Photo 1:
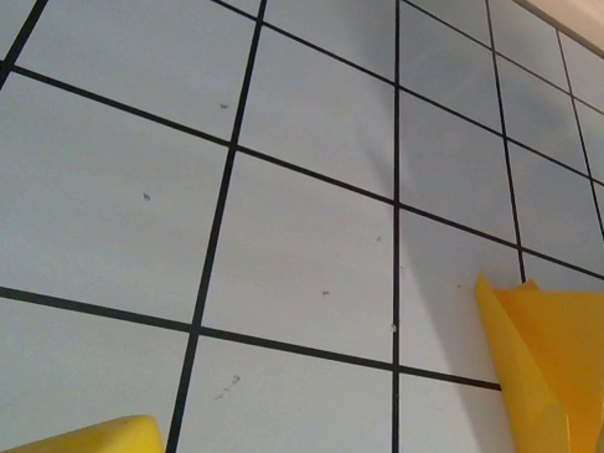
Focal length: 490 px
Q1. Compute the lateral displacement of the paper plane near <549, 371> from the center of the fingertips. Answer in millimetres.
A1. Right by 97 millimeters.

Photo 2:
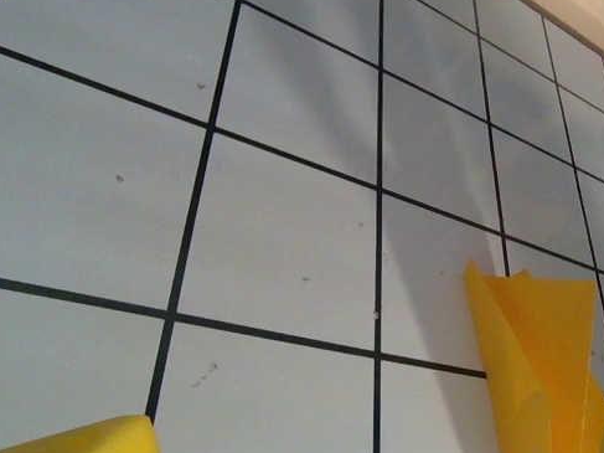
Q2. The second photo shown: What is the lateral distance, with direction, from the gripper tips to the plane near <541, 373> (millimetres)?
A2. Right by 91 millimeters.

